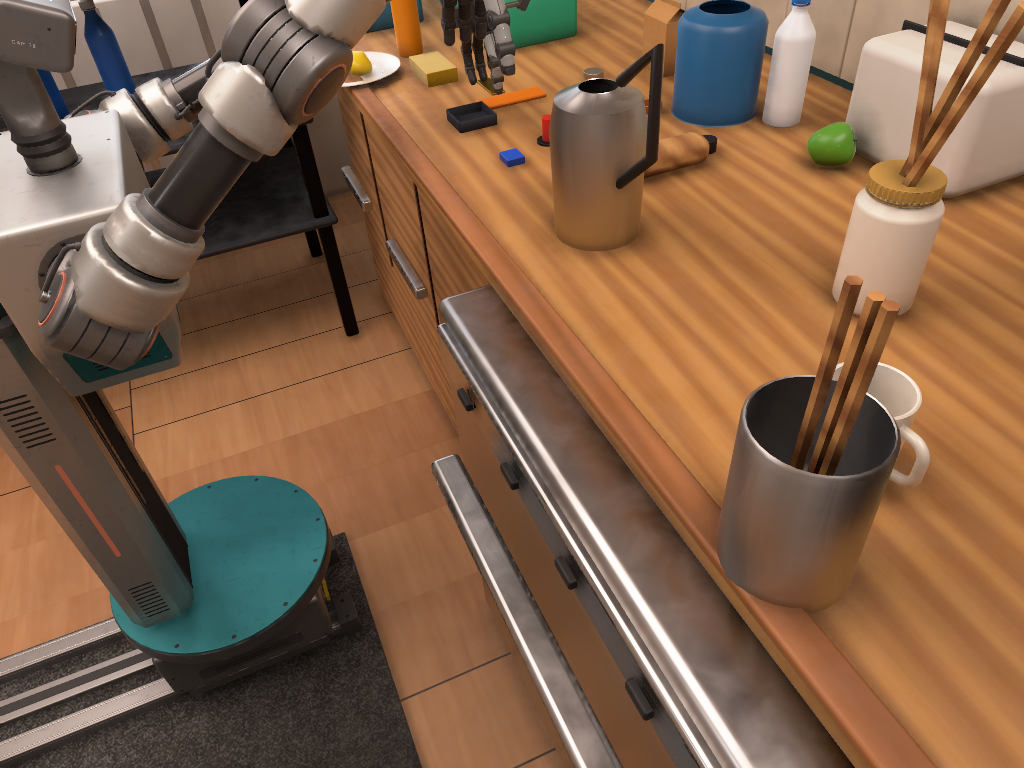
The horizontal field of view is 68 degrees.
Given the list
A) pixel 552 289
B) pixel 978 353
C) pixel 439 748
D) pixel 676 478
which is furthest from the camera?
pixel 439 748

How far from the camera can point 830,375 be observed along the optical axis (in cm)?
54.9

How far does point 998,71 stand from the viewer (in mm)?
1041

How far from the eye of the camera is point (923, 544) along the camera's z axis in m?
0.693

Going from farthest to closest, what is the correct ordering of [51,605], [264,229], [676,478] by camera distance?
1. [264,229]
2. [51,605]
3. [676,478]

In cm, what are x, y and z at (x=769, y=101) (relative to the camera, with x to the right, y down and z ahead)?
(46.0, -50.5, 135.1)

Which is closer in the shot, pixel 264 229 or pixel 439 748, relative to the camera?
pixel 439 748

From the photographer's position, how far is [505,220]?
1.187 metres

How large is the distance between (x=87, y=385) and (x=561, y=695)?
0.763 metres

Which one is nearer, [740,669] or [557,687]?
[740,669]

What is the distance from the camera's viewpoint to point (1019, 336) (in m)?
0.899

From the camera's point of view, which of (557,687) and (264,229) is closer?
(557,687)

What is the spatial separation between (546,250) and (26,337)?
693mm

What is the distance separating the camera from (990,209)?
1114mm

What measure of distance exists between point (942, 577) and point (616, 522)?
30.4 centimetres

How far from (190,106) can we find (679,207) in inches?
31.95

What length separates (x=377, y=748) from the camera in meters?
1.468

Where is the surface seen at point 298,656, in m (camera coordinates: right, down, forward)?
(-0.459, 0.586, 1.625)

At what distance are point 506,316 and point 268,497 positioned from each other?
0.838 meters

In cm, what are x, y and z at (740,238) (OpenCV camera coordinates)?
(33.3, -21.2, 110.1)

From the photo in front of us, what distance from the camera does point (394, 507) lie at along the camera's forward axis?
193.1 cm

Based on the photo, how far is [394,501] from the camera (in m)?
1.946

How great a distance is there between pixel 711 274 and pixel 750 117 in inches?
20.90
